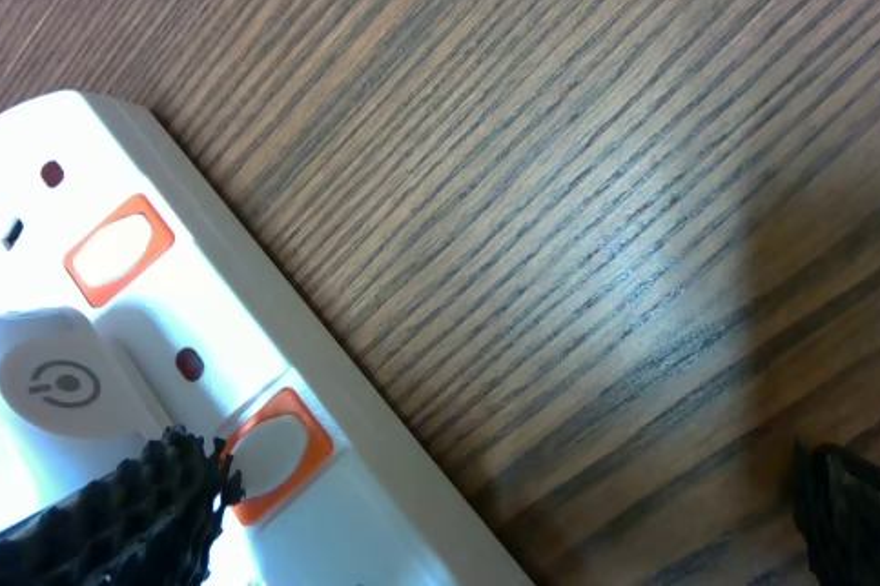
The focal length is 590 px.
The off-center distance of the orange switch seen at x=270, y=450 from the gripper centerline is 46mm to the left.
